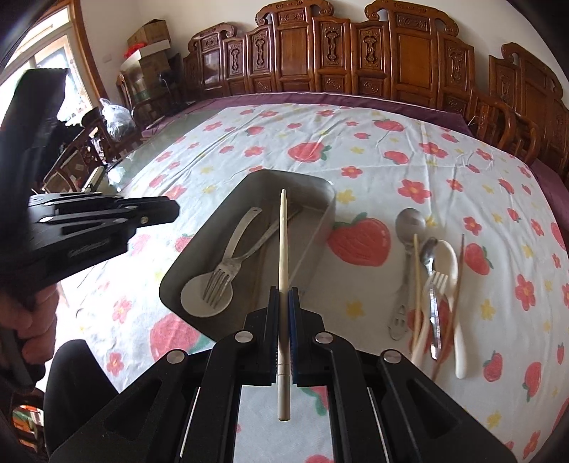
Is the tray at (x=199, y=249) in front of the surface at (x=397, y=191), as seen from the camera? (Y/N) Y
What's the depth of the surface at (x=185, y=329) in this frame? ~21.5 cm
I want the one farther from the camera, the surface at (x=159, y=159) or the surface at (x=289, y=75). the surface at (x=289, y=75)
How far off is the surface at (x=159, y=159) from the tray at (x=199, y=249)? ~46.0 cm
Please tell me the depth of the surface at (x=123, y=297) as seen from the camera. ~25.4 cm
